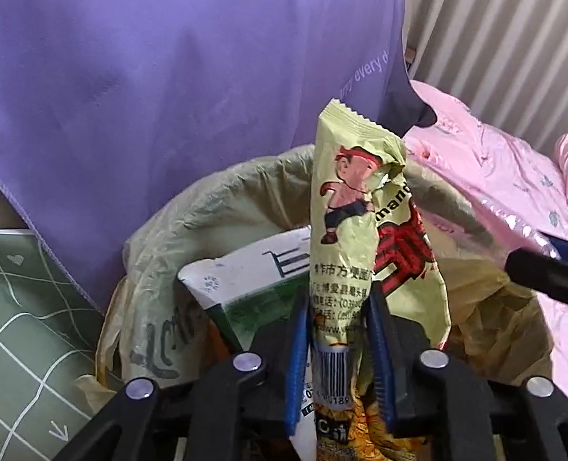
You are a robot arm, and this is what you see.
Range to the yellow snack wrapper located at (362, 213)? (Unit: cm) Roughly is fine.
11
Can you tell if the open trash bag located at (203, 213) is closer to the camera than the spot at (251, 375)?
No.
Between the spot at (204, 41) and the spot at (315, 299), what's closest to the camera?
spot at (315, 299)
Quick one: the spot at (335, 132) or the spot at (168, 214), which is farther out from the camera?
spot at (168, 214)
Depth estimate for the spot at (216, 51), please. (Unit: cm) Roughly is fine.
21
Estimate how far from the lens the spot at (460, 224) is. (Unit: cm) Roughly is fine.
19
